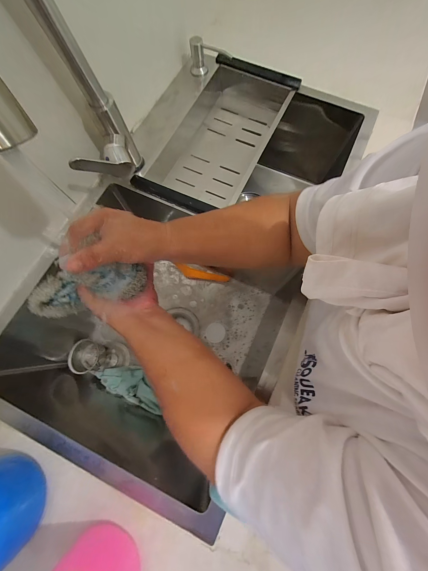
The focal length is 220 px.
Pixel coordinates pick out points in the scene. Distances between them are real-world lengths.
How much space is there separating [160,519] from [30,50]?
2.042 ft

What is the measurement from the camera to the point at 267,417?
0.208 metres

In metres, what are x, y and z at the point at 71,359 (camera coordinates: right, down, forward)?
(-0.315, 0.168, 0.534)

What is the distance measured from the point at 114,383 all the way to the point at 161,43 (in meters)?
0.765

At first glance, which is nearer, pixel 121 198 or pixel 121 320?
pixel 121 320

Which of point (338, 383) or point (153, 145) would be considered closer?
point (338, 383)

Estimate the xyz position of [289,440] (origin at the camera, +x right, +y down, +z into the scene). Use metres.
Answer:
(0.061, 0.121, 0.169)

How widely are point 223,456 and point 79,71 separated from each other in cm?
48.3

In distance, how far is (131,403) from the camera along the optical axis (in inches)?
20.05

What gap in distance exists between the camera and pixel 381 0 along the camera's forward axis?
52.2cm

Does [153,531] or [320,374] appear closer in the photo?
[320,374]

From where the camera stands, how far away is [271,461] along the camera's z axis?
0.169 metres

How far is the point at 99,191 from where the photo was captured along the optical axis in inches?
18.01

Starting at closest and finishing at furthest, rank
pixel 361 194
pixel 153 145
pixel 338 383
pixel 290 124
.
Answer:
pixel 361 194 → pixel 338 383 → pixel 153 145 → pixel 290 124

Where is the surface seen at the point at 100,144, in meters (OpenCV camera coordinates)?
(-0.192, -0.246, 0.410)

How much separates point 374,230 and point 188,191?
0.411 meters

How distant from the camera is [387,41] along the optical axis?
631 mm

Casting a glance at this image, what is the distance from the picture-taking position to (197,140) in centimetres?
52.5

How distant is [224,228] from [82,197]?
32.2 cm

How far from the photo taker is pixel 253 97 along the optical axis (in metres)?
0.547

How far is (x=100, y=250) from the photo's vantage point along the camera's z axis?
0.231 metres

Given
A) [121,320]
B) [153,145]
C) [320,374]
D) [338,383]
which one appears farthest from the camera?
[153,145]

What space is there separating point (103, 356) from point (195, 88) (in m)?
0.671
